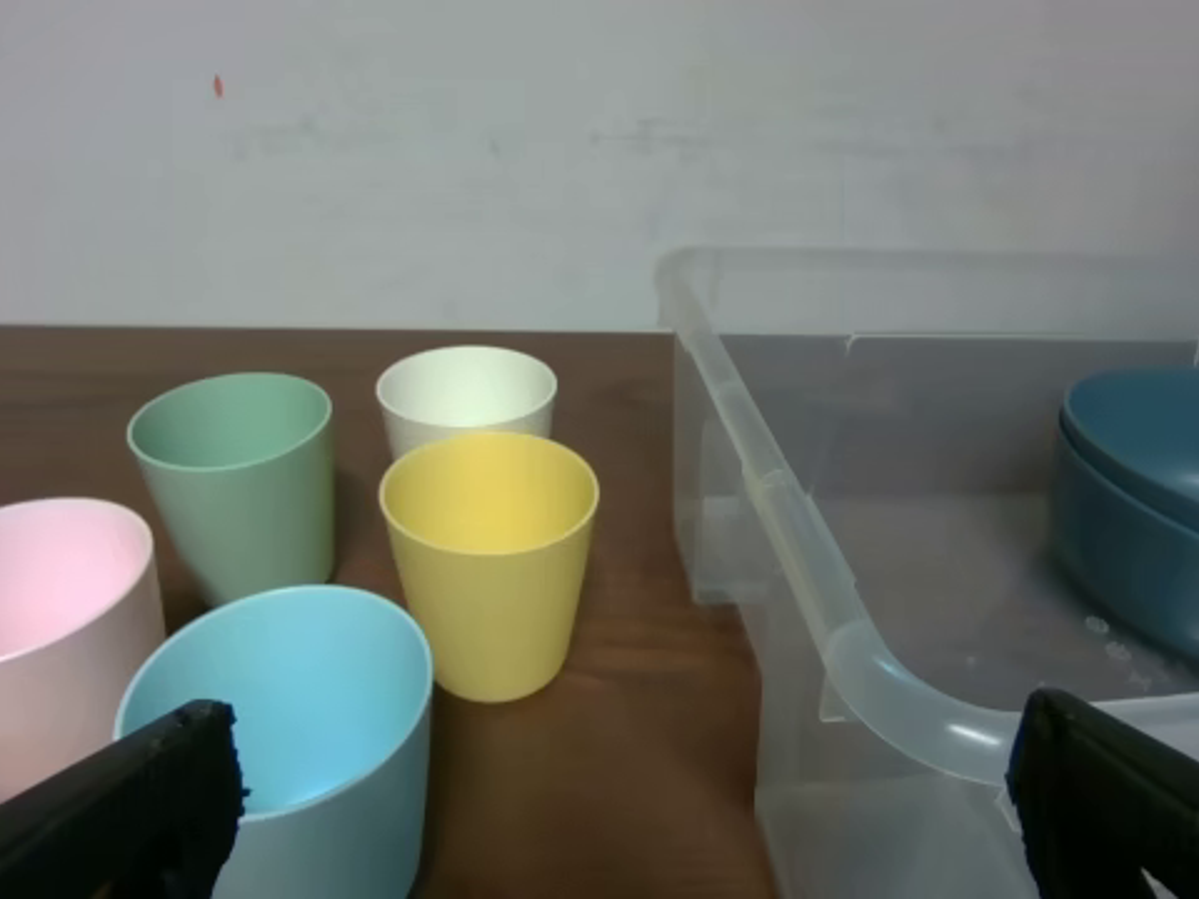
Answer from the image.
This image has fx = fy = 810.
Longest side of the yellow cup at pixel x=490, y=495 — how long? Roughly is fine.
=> ~4in
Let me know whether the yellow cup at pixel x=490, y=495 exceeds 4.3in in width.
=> no
